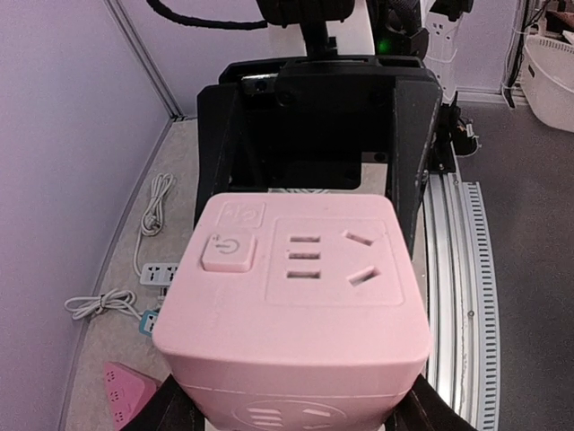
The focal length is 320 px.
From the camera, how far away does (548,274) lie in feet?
1.46

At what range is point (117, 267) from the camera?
2.211 ft

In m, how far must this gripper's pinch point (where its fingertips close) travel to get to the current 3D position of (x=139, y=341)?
0.59

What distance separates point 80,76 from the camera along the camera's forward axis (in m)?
0.60

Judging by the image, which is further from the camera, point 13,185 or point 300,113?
point 13,185

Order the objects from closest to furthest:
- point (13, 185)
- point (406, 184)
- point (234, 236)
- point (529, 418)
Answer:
point (234, 236)
point (406, 184)
point (529, 418)
point (13, 185)

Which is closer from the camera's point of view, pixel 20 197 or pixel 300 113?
pixel 300 113

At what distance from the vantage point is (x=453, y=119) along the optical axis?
1.915 ft

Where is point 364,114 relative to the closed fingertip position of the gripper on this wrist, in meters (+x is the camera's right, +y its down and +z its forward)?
(0.032, -0.095, 0.036)

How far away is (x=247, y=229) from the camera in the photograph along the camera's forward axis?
0.256 ft

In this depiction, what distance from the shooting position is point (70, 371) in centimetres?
55.5

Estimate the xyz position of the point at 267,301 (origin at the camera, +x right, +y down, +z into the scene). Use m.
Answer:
(-0.004, 0.017, 0.063)

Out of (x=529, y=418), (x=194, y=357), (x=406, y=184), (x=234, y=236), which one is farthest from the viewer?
(x=529, y=418)

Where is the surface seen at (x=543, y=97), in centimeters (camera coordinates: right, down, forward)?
(63.2, -29.3, 56.5)

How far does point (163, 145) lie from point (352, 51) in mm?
851

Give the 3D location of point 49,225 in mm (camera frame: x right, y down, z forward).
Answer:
(-512, 21, 549)

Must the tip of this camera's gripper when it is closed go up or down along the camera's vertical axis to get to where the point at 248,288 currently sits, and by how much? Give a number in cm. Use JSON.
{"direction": "up", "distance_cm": 3.5}

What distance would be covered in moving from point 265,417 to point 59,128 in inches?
29.31

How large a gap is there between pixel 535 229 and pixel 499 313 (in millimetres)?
201

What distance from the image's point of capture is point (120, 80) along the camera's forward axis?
0.73 metres

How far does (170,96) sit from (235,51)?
0.29 metres

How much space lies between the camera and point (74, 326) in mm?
596

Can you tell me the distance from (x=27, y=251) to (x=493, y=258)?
0.91 metres

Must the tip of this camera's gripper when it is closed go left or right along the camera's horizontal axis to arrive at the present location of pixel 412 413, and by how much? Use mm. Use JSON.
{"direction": "right", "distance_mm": 28}

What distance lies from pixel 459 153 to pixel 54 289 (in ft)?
3.12

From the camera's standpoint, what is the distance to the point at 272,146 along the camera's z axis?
154 millimetres
